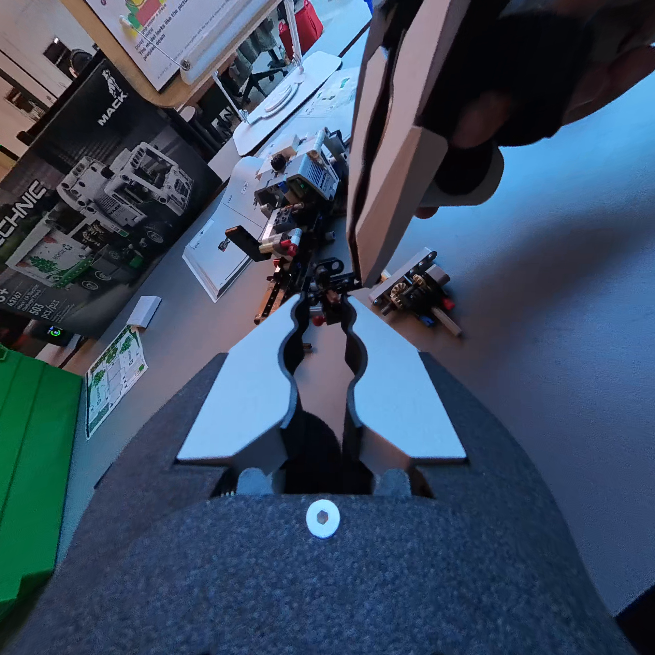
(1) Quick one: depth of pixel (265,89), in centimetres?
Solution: 325.0 centimetres
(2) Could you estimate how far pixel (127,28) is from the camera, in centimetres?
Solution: 35.6 centimetres
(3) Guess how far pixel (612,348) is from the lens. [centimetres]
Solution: 12.5 centimetres
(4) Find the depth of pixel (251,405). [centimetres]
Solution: 7.6 centimetres
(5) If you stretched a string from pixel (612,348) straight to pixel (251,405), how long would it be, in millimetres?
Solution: 159 millimetres
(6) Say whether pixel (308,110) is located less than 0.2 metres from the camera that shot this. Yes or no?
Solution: no
